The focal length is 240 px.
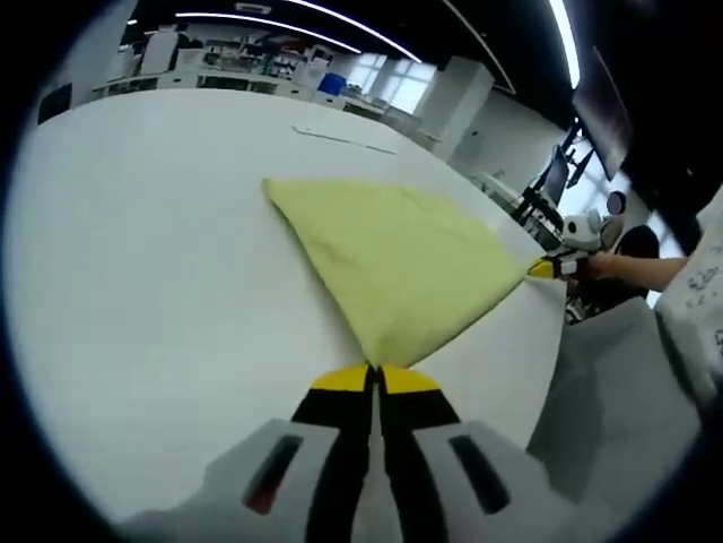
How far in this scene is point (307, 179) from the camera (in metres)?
0.271

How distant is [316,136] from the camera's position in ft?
1.461

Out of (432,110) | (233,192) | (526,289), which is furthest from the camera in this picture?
(432,110)

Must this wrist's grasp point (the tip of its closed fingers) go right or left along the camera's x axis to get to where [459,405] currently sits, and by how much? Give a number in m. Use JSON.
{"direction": "right", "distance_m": 0.061}

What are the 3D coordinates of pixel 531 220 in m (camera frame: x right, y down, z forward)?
(1.415, -0.401, 1.744)

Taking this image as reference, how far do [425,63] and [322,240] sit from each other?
21.867ft

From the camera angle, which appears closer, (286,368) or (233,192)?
(286,368)

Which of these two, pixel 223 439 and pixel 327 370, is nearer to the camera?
pixel 223 439

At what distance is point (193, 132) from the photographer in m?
0.254

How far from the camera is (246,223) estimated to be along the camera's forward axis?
17.2 centimetres

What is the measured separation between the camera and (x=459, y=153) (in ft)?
15.775

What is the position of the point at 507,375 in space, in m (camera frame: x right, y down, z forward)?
(0.121, 0.097, 0.171)

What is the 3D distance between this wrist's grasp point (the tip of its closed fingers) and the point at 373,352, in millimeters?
12

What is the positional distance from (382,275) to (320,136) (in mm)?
405

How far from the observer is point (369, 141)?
1.935ft

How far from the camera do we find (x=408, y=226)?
0.281 meters

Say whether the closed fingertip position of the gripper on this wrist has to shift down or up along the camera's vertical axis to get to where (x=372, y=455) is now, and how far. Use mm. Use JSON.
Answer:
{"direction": "down", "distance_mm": 42}

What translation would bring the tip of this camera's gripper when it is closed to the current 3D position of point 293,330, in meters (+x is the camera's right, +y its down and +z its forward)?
(-0.042, -0.013, 0.003)

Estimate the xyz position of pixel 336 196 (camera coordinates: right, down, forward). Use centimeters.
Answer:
(-4.1, -7.9, 26.2)

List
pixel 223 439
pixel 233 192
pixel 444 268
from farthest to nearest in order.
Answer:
pixel 444 268 > pixel 233 192 > pixel 223 439

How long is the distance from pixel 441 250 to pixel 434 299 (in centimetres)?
9.4

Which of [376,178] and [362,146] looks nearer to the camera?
[376,178]

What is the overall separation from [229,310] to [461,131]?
16.884 feet

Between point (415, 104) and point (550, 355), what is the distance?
6.093 m

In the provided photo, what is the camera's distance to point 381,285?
7.03 inches

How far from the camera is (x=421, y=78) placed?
449.1cm

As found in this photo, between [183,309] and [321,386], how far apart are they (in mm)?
88
